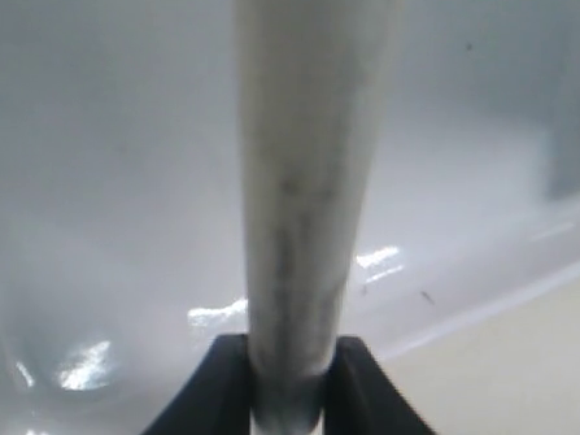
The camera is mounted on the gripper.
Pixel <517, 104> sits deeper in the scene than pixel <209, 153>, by twenty-eight millimetres.
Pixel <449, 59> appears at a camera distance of one hundred twenty-seven millimetres.
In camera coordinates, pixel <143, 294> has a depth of one hundred twenty-eight millimetres.
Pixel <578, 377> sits two hundred fifty-seven millimetres from the camera.
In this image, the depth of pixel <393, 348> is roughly one hundred eighty-four millimetres.
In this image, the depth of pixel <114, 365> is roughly one hundred thirty-seven millimetres.
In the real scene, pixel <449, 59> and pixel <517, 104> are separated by twenty-six millimetres, point to point.
